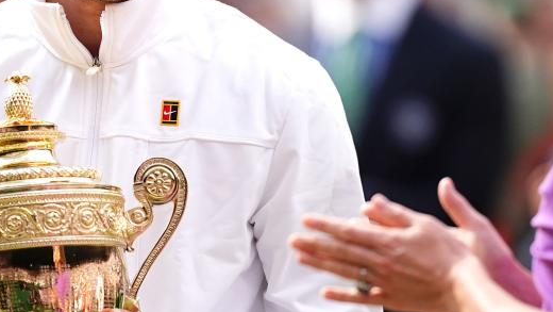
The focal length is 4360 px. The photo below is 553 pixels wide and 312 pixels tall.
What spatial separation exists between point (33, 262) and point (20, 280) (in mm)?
34

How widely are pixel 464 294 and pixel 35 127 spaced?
0.73 meters

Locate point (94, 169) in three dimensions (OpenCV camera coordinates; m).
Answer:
(-0.29, 0.02, 6.97)

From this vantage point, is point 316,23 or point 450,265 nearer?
point 450,265

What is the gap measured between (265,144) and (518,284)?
50 centimetres

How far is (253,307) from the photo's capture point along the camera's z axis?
7.54 m

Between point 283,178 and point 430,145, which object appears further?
point 430,145

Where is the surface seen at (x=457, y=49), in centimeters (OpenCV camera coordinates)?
(62, -36, 1480)

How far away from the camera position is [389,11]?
1530 cm

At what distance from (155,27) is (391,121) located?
277 inches

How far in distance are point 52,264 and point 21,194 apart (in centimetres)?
12

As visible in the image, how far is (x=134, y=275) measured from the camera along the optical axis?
728 cm

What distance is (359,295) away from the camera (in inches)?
276

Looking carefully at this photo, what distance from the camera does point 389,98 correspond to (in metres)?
14.7

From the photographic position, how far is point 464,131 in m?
14.6

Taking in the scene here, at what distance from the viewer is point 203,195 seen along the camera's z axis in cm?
740

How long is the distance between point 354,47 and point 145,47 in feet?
25.6

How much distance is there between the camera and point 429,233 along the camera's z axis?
7.04 m

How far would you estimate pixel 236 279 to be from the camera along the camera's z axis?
7431 millimetres

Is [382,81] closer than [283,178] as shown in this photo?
No

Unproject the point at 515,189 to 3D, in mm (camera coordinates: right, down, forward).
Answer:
(839, 116, 15334)
